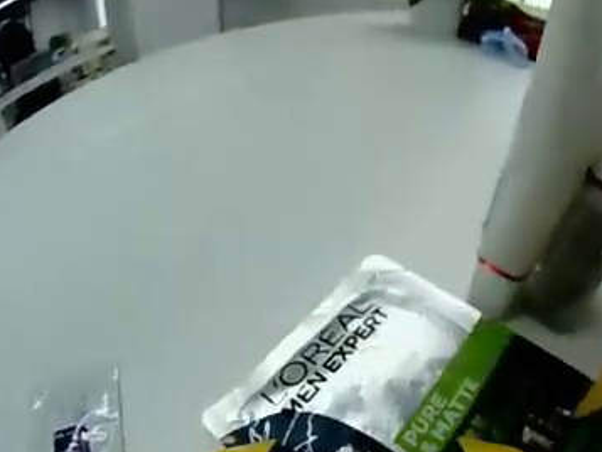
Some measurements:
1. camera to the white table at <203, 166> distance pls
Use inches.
It's 11.2 in away.
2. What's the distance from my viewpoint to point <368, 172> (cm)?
Point <368, 172> sits about 25.3 cm away.
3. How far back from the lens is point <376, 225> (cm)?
Around 20.7 cm.
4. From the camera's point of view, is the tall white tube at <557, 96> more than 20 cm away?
no
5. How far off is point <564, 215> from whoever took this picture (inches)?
That's 4.2 in.
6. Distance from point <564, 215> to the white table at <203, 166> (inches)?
About 10.0 in.
